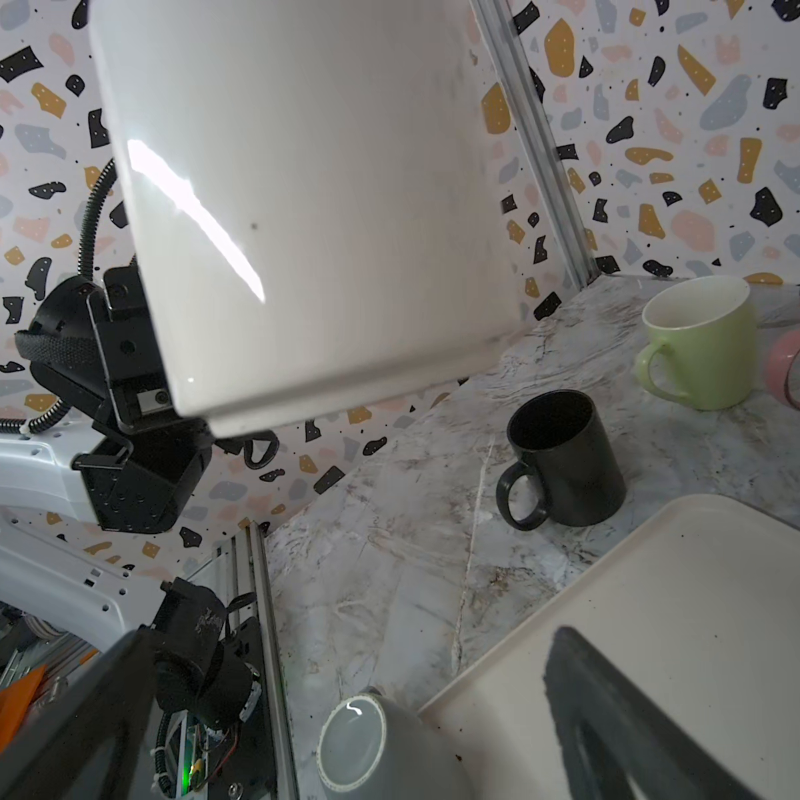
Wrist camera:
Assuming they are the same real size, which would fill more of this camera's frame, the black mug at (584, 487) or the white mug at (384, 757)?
The white mug.
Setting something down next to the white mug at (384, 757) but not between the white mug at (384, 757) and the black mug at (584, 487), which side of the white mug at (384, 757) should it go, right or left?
Left.
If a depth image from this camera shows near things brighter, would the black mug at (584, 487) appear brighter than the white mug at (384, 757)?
No.
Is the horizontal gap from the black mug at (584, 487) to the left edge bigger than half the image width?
Yes.
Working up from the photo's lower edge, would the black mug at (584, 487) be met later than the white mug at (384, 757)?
Yes.
